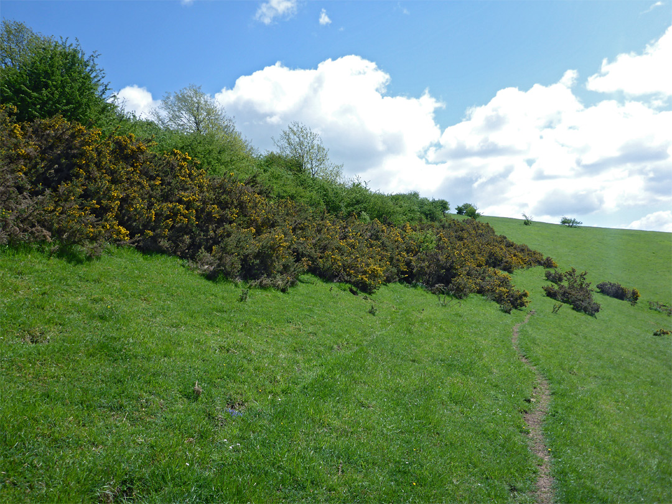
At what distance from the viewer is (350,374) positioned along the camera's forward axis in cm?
934

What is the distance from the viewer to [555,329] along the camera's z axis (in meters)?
22.0

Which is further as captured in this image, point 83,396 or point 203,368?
point 203,368

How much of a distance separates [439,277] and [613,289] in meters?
26.3

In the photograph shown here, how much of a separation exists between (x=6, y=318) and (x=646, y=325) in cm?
4056

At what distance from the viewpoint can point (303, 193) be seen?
28219mm

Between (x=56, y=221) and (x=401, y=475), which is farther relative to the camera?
(x=56, y=221)

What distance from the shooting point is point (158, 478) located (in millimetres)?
4719

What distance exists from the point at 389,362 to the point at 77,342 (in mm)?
8211

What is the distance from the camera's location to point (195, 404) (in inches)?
251

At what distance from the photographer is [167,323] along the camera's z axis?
8.95 metres

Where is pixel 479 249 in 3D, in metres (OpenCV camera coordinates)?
(15.67, -0.31, 37.16)

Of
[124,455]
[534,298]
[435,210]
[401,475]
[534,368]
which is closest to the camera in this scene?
[124,455]

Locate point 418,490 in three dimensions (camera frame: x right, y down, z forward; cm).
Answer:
(143, 414, 591)

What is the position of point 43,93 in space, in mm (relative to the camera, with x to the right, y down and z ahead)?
(-11622, -6311, 13500)

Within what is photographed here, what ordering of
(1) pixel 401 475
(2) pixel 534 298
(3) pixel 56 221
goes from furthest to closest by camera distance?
(2) pixel 534 298 → (3) pixel 56 221 → (1) pixel 401 475

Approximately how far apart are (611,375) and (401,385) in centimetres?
1138

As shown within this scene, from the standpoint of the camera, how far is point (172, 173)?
15.0 metres

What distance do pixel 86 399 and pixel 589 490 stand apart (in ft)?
31.3

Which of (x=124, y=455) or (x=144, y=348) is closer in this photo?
(x=124, y=455)

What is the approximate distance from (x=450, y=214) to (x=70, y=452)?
63.8 m

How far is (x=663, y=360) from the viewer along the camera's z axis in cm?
1933

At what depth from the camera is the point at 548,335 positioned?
2003 cm
